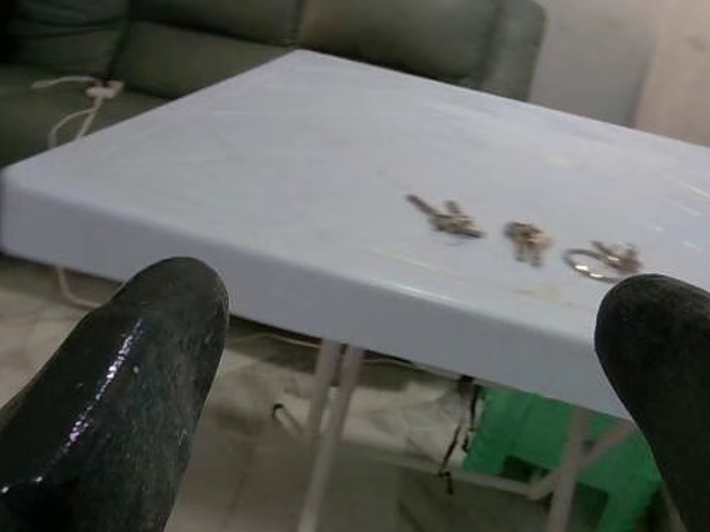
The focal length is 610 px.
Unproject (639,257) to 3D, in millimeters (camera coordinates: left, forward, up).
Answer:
(-211, 445, 6)

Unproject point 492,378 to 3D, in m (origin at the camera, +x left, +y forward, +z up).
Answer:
(-0.072, 0.317, -0.058)

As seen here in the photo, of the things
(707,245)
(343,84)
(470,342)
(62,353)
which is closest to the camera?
(62,353)

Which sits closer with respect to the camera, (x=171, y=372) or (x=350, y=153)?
(x=171, y=372)

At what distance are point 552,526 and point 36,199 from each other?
0.76 meters

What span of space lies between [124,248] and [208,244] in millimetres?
45

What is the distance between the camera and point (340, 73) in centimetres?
84.5

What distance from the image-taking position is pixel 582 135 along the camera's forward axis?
2.694 feet

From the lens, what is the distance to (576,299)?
14.12 inches

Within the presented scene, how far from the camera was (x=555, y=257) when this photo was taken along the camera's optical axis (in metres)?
0.41

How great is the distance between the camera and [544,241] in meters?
0.44

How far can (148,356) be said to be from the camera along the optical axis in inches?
2.83

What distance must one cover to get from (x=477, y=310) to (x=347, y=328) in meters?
0.07

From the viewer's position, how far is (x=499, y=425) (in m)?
1.11

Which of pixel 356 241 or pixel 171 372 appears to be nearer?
pixel 171 372

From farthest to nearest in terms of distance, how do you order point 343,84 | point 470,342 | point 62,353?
point 343,84
point 470,342
point 62,353

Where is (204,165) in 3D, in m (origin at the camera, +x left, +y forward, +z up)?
(0.106, 0.433, 0.071)

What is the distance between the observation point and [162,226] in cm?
33.2

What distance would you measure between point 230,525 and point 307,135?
2.324ft

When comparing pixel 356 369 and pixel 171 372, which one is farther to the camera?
pixel 356 369

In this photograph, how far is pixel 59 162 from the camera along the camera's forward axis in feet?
1.23

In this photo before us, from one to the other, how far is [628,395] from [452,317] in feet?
0.74
